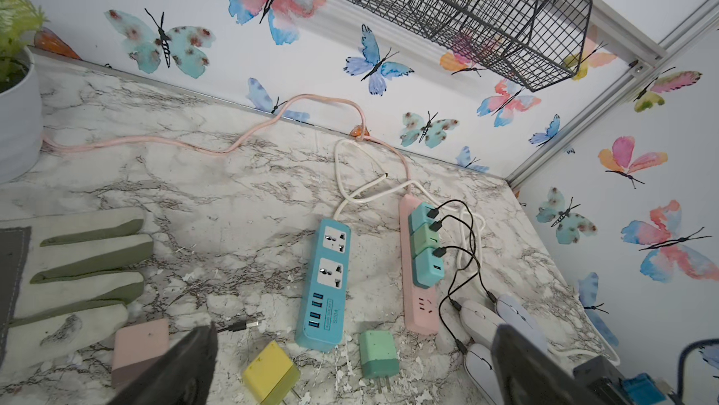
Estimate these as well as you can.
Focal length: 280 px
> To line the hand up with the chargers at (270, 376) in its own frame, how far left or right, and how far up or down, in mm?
left 79 and down 208
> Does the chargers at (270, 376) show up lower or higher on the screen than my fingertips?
lower
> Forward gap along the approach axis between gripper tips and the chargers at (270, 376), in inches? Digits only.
4.2
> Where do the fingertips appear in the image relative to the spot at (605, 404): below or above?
above
